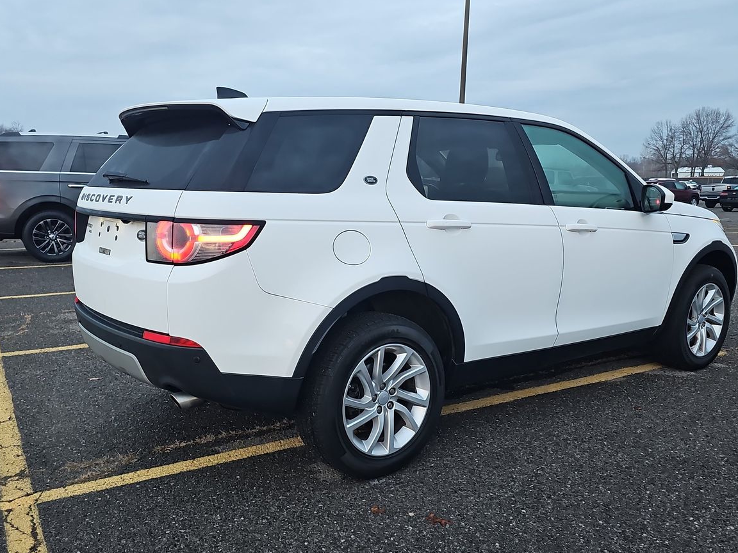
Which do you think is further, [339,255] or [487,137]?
[487,137]

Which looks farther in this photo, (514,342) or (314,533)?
(514,342)

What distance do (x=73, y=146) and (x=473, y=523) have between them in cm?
937

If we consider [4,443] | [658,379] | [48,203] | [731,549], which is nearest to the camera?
[731,549]

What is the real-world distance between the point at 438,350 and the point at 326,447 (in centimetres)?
82

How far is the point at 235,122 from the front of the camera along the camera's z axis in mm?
2875

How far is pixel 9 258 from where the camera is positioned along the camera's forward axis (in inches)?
411

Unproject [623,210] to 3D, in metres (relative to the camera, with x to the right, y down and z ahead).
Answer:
(1.60, -0.41, 4.13)

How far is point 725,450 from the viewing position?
135 inches

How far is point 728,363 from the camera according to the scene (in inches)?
197

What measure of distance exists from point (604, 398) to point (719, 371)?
4.03 feet

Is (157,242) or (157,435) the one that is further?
(157,435)

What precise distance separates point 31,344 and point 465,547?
4304mm

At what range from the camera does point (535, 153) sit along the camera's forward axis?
12.4 ft

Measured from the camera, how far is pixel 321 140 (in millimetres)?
2993

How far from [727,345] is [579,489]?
3.31 m

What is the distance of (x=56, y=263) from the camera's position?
9.92 meters

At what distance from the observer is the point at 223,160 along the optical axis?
9.11 ft

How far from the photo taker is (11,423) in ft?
12.0

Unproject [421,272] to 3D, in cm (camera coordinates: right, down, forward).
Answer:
(25, -2, 308)

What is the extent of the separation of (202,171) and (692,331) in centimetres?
372

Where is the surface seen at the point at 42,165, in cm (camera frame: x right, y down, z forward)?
(-496, -169, 975)

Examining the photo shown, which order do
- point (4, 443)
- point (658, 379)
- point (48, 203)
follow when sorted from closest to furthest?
point (4, 443), point (658, 379), point (48, 203)
